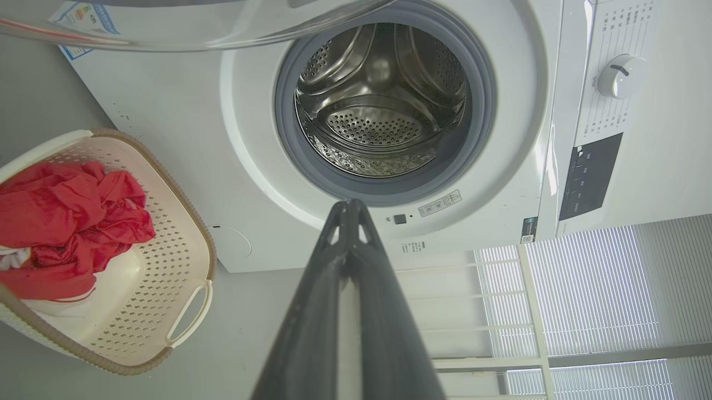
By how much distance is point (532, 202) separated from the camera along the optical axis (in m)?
0.47

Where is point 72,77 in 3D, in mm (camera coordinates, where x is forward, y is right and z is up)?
(441, -480, 190)

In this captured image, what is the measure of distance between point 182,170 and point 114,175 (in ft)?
0.39

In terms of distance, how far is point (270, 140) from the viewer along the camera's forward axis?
478 mm

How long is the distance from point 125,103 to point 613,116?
30.47 inches

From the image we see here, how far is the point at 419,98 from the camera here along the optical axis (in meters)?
0.79

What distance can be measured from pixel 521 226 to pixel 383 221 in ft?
0.84

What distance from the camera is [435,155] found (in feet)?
1.66

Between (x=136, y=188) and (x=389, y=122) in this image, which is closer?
(x=136, y=188)

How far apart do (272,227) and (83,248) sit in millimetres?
296

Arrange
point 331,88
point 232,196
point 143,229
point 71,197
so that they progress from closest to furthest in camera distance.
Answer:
point 71,197
point 143,229
point 232,196
point 331,88

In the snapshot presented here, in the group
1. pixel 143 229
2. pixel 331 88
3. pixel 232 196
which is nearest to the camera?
pixel 143 229

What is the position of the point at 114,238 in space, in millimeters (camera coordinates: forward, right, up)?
(398, -359, -73)

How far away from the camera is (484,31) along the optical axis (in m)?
0.35

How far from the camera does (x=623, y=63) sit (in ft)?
1.11

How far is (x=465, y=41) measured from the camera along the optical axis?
14.33 inches

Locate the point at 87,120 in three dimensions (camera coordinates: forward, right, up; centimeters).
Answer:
(45.2, -46.0, 11.7)

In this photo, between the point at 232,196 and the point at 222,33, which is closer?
the point at 222,33

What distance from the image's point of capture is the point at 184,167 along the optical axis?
1.684ft

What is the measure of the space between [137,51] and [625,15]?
2.187 feet

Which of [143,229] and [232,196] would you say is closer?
[143,229]

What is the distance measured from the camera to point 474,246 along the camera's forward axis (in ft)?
1.77

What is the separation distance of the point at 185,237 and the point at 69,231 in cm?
17.5
